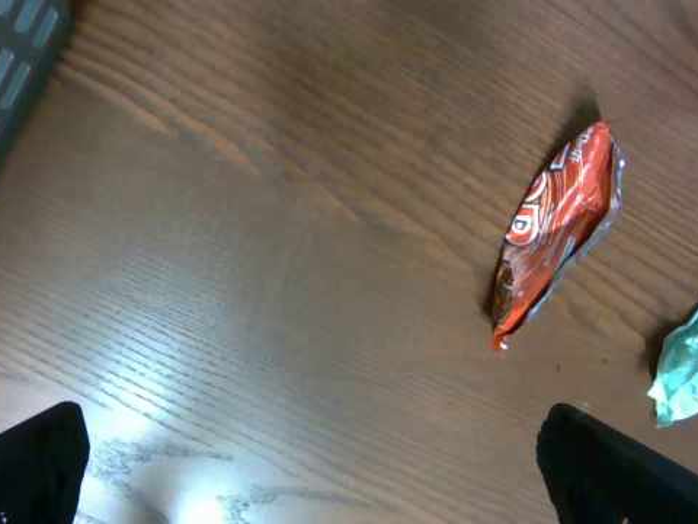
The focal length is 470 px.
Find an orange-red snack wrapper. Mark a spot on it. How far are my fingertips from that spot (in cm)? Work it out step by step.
Where the fingertips would meet: pixel (307, 430), depth ≈ 9.5 cm
Orange-red snack wrapper: pixel (567, 210), depth ≈ 31.4 cm
Ahead = object depth − fingertip depth = 31.4 − 9.5 = 21.9 cm
Right of the fingertips ≈ 17.2 cm
Down from the fingertips ≈ -6.9 cm
Straight-line distance = √(ahead² + right² + down²) = √(21.9² + 17.2² + (-6.9)²) = 28.7 cm
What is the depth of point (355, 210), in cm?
32.1
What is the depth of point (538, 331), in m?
0.34
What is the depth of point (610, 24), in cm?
33.1
